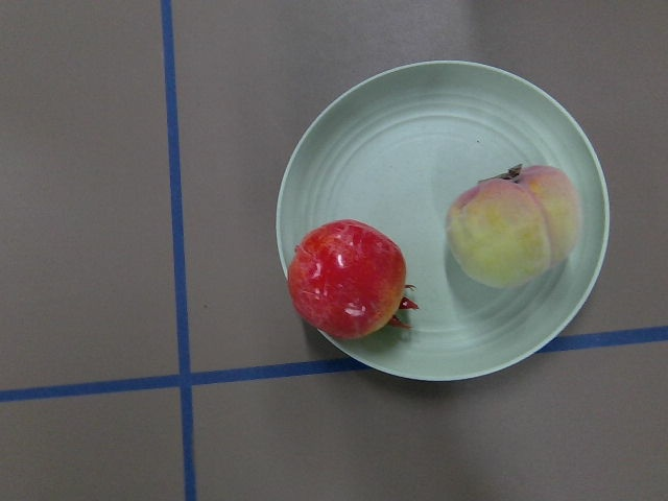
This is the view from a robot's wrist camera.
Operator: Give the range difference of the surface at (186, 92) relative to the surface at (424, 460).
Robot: Relative to the camera, the surface at (186, 92) is deeper than the surface at (424, 460) by 2.5 in.
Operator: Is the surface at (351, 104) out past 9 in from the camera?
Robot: yep
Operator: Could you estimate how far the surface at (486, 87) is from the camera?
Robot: Measured from the camera, the surface at (486, 87) is 13.9 in away.
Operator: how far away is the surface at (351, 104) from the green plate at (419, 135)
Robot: Taking depth into account, the green plate at (419, 135) and the surface at (351, 104) are 2.2 in apart.
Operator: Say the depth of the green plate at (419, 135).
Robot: In this image, the depth of the green plate at (419, 135) is roughly 14.6 in.
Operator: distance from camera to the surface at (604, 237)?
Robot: The surface at (604, 237) is at a depth of 12.4 in.
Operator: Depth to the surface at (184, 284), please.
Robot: The distance between the lens and the surface at (184, 284) is 15.8 in.
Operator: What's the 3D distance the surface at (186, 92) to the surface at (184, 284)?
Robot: The distance from the surface at (186, 92) to the surface at (184, 284) is 6.6 in.
